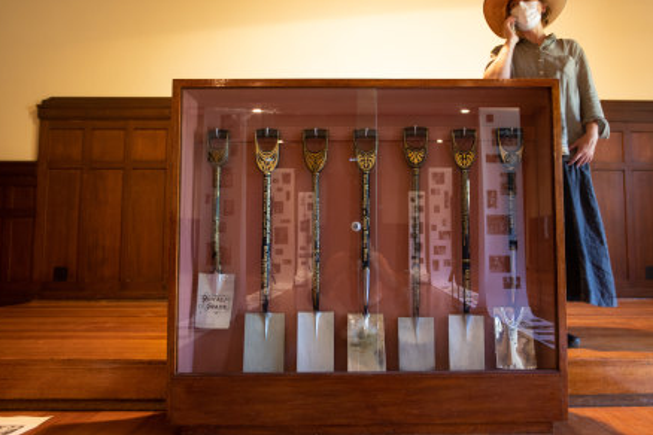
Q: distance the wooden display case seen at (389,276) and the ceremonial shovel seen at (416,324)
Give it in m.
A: 0.22
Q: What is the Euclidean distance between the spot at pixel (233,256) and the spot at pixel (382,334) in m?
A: 0.68
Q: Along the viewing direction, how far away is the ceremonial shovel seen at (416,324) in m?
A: 2.10
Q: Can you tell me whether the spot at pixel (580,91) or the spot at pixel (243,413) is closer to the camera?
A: spot at pixel (243,413)
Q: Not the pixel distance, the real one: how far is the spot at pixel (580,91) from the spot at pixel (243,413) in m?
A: 2.15
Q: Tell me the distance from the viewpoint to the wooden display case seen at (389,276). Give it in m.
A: 2.12
